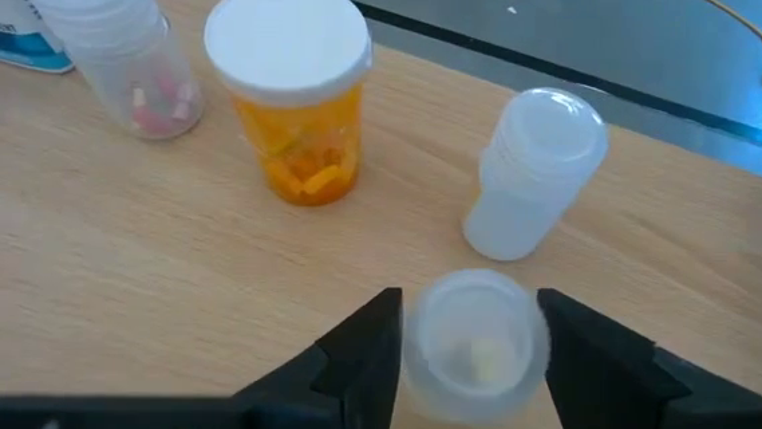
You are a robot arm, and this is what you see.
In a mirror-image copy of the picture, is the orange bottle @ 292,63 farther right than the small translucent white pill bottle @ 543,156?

yes

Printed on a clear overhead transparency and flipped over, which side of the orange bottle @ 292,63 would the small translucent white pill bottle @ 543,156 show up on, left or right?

left

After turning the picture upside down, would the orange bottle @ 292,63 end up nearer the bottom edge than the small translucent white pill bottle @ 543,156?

yes

